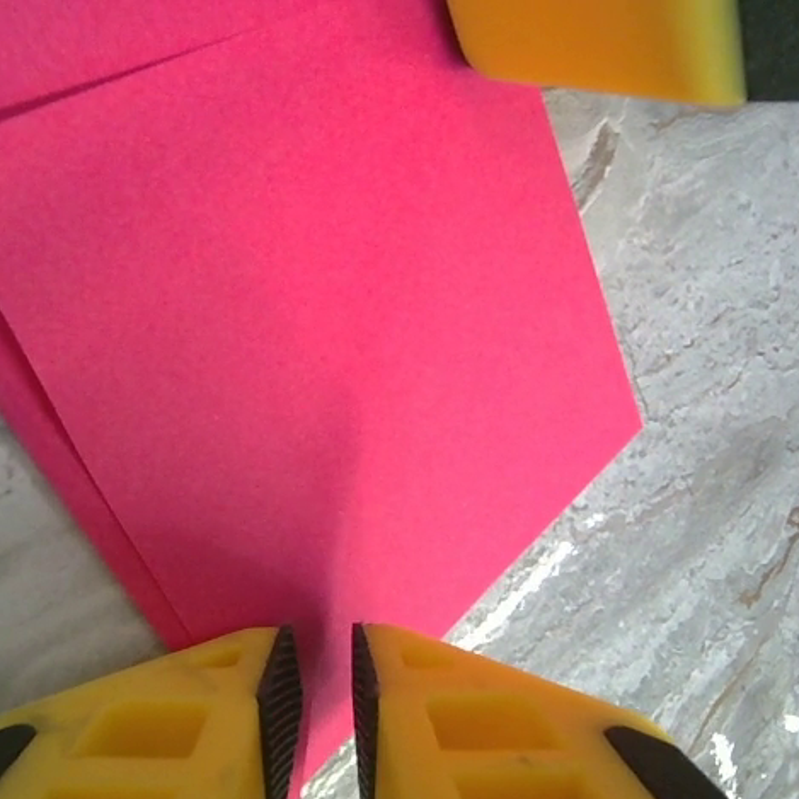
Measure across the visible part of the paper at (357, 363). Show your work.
True span: about 9.1 cm
Endpoints: (187, 56), (483, 590)
Span in pixels = sqrt((483 - 187)^2 + (590 - 56)^2) = 611 px
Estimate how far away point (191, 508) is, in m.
0.08
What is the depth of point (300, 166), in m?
0.09
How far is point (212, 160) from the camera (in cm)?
7.9
